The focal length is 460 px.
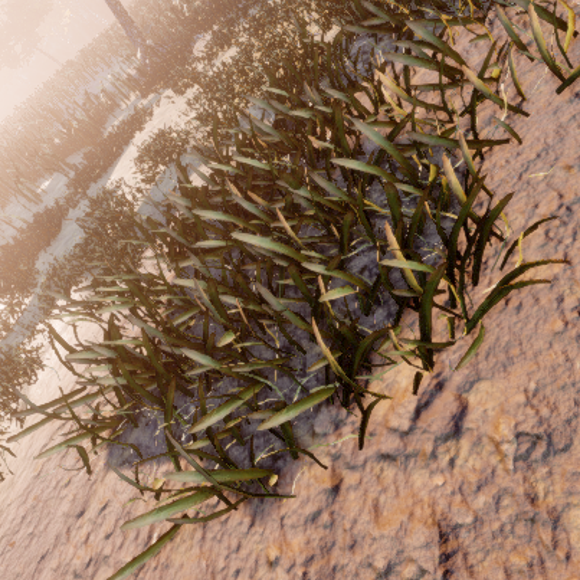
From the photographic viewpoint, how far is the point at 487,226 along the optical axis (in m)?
2.52

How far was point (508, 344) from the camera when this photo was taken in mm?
2407

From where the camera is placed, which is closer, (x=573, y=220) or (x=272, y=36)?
(x=573, y=220)

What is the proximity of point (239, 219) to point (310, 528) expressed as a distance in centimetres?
316

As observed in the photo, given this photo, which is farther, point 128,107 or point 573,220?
point 128,107

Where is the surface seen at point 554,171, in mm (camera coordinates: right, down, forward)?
(1760, -783, 2823)

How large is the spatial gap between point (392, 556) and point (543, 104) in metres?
3.25

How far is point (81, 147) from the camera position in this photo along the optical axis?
18.1 m

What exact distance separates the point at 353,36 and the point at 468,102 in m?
3.74

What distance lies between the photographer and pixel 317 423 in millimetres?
3146

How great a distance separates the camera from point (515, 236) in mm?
2764

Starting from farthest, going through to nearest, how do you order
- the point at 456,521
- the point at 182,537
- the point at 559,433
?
1. the point at 182,537
2. the point at 456,521
3. the point at 559,433

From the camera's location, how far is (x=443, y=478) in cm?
229

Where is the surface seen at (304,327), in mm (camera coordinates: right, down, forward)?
(120, 254, 3178)

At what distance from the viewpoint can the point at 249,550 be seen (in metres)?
2.98

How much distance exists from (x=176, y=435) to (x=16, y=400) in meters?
4.67

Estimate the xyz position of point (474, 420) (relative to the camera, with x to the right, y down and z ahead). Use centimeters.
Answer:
(98, 69, 233)

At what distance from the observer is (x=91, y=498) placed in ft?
15.5

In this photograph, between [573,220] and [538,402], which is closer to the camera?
[538,402]

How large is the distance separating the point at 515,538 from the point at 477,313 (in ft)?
3.71

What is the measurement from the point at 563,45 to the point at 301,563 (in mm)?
4270

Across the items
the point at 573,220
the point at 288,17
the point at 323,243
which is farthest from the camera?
the point at 288,17

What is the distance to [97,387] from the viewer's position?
6166 mm
